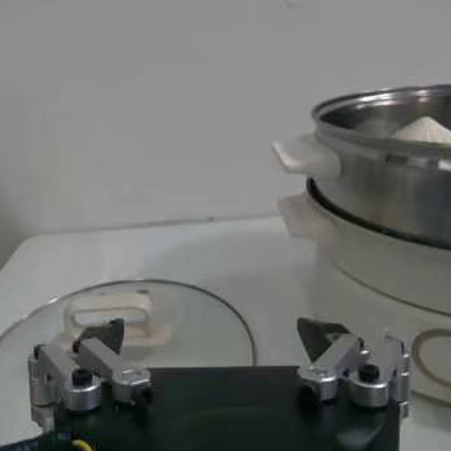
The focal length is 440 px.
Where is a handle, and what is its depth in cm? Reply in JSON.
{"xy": [307, 158], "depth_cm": 36.8}
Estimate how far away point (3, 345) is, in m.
0.48
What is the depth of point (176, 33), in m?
0.63
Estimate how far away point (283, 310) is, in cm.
50.1
